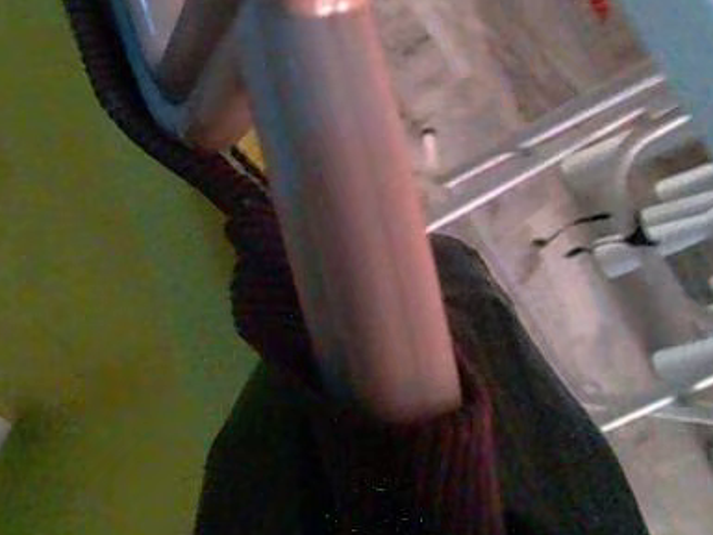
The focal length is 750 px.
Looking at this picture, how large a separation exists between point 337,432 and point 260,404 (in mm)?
10

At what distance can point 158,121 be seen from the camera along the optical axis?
76mm

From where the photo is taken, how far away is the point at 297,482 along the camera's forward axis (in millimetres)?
61

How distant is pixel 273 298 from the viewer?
6.7 cm

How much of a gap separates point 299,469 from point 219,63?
3.4 centimetres

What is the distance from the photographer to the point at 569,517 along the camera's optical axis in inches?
2.45

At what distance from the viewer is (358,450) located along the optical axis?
5.9 cm

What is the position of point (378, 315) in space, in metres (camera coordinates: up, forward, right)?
(-0.004, 0.057, 0.002)

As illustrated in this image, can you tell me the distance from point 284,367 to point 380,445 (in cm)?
1.1

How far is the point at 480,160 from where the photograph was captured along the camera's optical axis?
1022mm

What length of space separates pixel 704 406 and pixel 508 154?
0.393m

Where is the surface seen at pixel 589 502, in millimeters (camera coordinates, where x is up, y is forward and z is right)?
(-20, 64, 19)

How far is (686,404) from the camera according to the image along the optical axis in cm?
95.0

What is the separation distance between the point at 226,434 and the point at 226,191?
0.024 m

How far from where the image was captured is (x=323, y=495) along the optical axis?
0.202 ft

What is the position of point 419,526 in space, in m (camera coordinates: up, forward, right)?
(-0.019, 0.057, 0.005)

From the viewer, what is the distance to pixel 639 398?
0.959 metres

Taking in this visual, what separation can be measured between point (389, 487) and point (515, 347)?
2.2 centimetres
